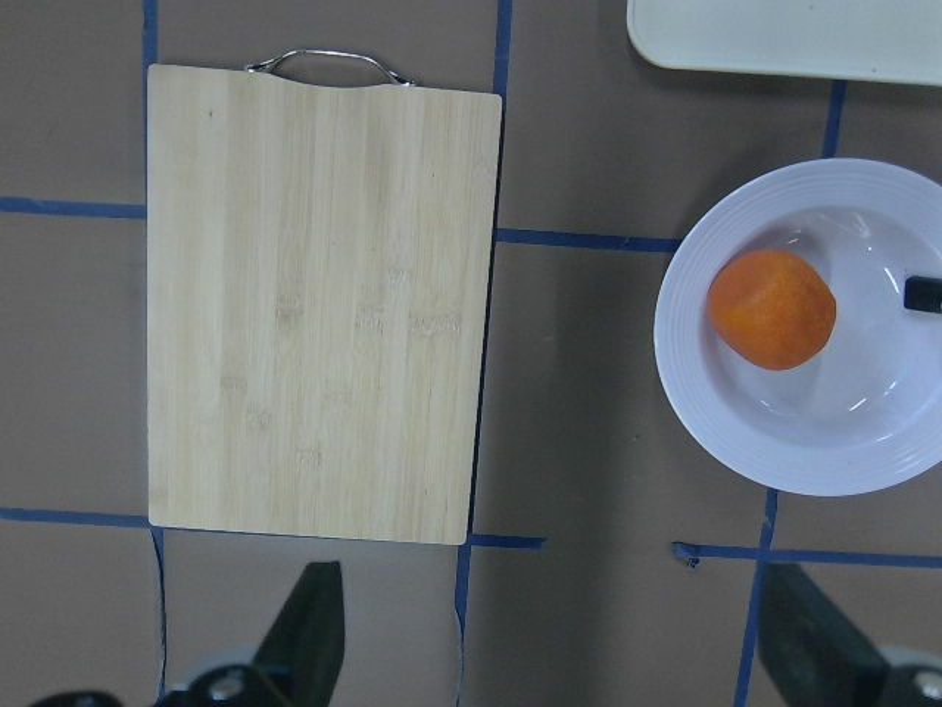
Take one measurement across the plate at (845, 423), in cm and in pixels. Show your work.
True span ≈ 24.2 cm
Edges: (797, 164), (797, 492)
Apparent span = 492 − 164 = 328 px
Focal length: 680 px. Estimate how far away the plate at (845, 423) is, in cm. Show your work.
Distance = focal length × true span ÷ apparent span = 680 × 24.2 ÷ 328 = 50.2 cm
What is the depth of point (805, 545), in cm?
54.8
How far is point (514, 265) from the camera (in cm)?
50.4
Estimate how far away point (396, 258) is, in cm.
49.3
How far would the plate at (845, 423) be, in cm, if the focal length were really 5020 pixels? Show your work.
Distance = focal length × true span ÷ apparent span = 5020 × 24.2 ÷ 328 = 370.4 cm
